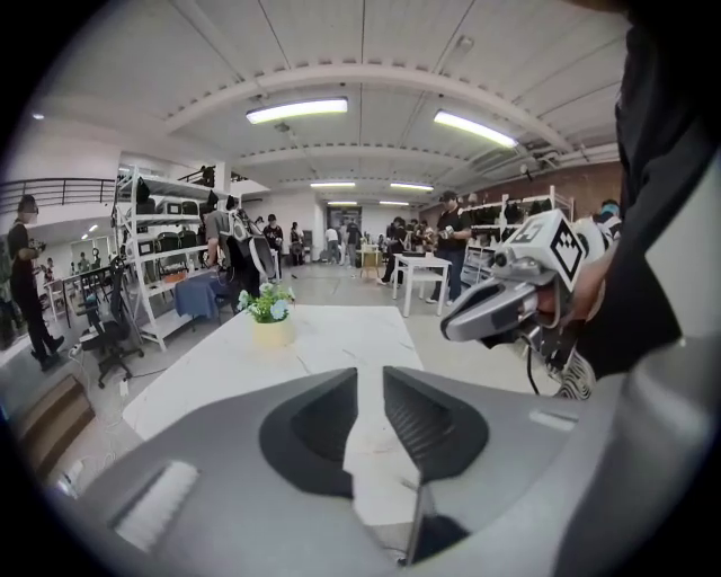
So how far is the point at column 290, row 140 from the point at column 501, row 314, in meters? Just about 3.843 meters.
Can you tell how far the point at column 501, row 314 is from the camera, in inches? The depth is 5.4 inches.
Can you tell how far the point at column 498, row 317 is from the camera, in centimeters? I'd say 13.9 centimeters.
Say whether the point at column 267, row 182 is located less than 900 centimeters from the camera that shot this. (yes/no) Yes.
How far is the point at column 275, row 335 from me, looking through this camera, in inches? Somewhere near 18.0 inches.
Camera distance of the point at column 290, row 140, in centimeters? 241.4 centimeters or so.
